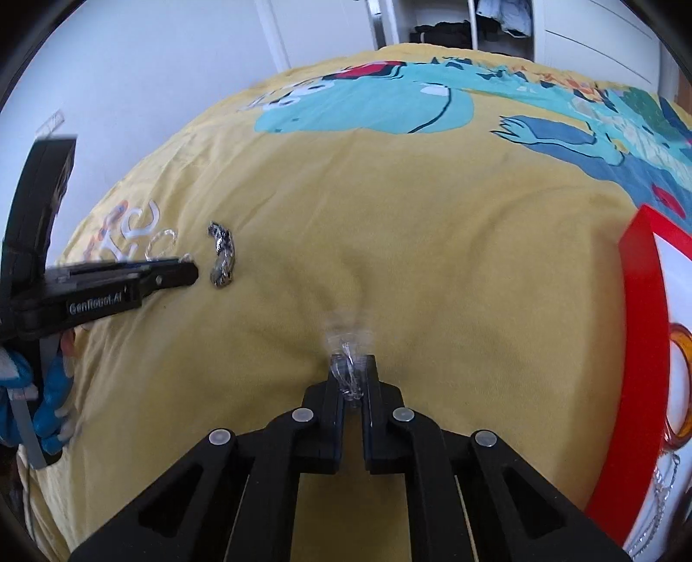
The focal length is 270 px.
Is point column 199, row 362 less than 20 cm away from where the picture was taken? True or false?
True
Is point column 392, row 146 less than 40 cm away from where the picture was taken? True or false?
True
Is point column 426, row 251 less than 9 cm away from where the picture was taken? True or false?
False
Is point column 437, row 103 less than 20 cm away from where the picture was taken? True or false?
False
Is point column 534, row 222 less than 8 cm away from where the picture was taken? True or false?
False
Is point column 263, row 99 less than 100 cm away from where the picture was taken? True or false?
True
